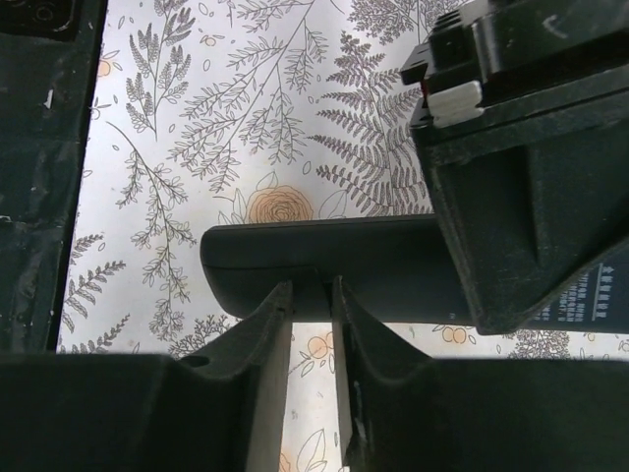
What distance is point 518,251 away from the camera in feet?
0.363

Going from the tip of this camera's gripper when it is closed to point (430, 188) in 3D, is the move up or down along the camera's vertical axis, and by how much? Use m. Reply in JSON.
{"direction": "up", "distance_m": 0.032}

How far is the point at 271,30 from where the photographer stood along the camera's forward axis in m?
0.252

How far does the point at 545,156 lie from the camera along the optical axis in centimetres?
8.9

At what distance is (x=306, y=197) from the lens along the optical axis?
23.8 centimetres

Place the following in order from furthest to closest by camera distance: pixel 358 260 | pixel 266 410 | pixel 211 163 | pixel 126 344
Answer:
pixel 211 163, pixel 126 344, pixel 358 260, pixel 266 410

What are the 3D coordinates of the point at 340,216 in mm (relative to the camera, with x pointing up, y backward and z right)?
(15, -240, 16)

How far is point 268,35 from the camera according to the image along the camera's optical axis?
0.251 metres

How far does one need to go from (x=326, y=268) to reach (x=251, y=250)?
35 mm

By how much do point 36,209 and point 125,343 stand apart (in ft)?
0.292

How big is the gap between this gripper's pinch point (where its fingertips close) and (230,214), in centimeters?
9.8

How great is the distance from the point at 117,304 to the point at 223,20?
0.613 ft

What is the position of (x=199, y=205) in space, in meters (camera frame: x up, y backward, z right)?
(0.021, -0.225, -0.068)

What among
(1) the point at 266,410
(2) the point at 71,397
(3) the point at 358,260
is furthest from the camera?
(3) the point at 358,260

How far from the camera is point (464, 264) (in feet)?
0.375

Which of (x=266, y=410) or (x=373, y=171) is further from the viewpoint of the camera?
(x=373, y=171)

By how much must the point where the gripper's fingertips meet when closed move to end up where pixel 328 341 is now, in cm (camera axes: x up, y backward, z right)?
(-4.0, -7.8, 1.0)

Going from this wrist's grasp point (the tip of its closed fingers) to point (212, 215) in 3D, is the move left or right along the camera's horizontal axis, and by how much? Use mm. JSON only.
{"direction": "left", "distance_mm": 58}

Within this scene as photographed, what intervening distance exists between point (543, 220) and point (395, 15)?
23.0 cm

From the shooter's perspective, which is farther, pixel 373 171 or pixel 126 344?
pixel 373 171

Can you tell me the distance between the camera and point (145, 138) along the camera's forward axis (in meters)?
0.226

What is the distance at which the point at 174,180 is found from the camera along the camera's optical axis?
0.738 feet

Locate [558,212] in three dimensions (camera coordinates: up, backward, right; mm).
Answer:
(7, -100, 64)

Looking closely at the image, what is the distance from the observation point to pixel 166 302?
214 mm

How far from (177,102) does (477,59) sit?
205 millimetres

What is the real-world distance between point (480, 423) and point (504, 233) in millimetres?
88

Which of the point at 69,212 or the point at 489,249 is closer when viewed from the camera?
the point at 489,249
